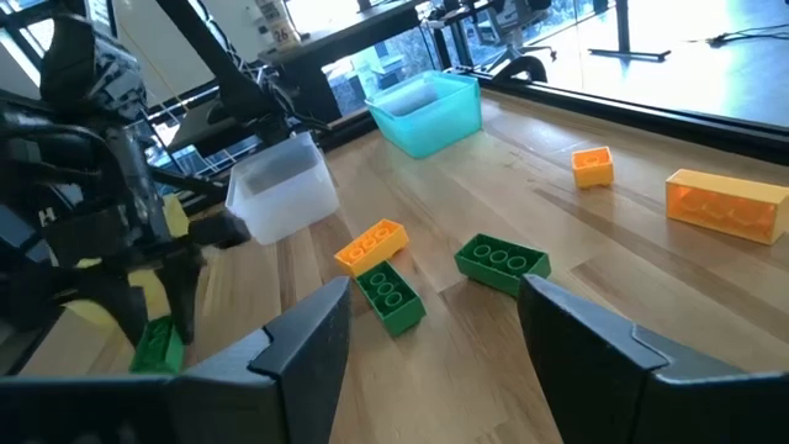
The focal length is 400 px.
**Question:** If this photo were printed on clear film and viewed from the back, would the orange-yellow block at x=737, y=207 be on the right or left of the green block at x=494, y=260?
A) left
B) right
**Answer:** A

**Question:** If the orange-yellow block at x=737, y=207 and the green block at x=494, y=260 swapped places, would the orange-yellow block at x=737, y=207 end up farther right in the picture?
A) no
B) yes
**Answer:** A

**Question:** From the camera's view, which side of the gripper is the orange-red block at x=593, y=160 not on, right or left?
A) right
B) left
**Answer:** B

